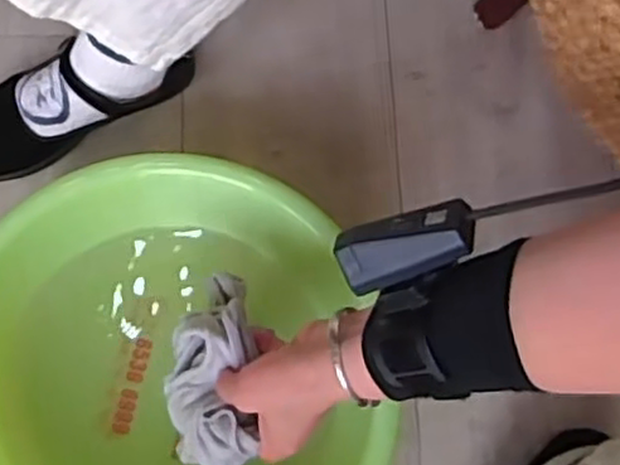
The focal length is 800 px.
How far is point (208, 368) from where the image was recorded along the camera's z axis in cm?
54.6

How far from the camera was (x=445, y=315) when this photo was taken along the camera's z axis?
1.362ft

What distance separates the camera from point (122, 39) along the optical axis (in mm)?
610

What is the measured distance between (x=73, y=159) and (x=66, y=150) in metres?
0.011

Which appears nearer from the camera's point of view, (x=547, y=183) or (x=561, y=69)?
(x=561, y=69)

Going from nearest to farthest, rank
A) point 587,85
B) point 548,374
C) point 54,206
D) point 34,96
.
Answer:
point 548,374, point 587,85, point 54,206, point 34,96

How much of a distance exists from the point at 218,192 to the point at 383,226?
0.235 metres

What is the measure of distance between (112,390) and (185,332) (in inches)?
5.51

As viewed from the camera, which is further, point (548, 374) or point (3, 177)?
point (3, 177)

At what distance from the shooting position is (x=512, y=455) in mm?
705

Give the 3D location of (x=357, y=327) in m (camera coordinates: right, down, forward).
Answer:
(0.026, 0.054, 0.465)

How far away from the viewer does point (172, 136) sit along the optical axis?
73.8 cm

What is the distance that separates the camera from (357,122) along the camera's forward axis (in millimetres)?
775

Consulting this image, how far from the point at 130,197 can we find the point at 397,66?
1.012 ft

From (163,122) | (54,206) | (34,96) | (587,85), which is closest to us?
(587,85)

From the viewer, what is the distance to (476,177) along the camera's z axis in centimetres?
77.2

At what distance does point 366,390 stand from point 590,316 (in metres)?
0.142

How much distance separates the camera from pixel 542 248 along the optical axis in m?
0.394

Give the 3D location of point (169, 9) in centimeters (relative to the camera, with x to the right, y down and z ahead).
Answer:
(-9.9, -15.6, 55.4)

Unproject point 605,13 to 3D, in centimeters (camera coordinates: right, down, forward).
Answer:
(17.5, -13.1, 50.5)

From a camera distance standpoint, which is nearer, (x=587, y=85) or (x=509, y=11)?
(x=587, y=85)

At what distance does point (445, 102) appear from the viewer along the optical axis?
0.787 m

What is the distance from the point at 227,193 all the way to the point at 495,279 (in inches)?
10.98
